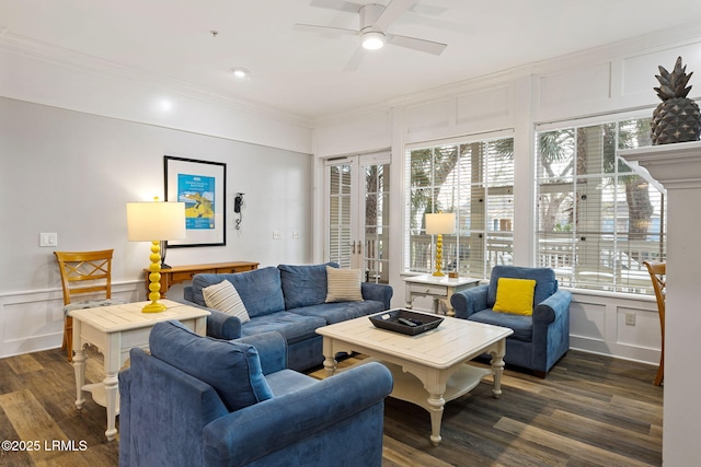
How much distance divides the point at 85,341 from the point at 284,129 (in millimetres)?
4001

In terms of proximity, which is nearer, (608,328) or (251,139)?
(608,328)

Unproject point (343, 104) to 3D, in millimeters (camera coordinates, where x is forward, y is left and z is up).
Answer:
(5367, 97, 1757)

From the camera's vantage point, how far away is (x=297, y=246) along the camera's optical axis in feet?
19.6

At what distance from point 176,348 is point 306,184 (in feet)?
15.7

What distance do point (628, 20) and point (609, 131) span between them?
95 centimetres

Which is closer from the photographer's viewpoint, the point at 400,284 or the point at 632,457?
the point at 632,457

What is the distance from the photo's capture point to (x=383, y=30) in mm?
2844

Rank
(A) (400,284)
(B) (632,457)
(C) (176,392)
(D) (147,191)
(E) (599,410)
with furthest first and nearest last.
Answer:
(A) (400,284) > (D) (147,191) > (E) (599,410) > (B) (632,457) > (C) (176,392)

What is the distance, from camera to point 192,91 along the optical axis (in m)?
4.65

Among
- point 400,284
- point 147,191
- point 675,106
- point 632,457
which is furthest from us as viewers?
point 400,284

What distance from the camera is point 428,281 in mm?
4070

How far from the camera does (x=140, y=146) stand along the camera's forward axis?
4273 mm

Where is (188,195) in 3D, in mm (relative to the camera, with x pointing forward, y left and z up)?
(4672, 1911, 454)

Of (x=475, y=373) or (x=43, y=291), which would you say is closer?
(x=475, y=373)

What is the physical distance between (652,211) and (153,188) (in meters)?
4.93

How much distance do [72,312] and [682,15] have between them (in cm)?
487

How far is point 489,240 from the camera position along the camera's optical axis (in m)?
4.44

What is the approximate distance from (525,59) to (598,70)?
25.8 inches

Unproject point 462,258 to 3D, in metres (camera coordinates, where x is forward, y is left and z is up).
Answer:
(4.66, -1.32, -0.30)

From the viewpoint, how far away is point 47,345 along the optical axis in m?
3.73

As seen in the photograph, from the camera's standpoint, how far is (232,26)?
3.26 m

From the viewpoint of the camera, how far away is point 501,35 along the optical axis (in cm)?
338
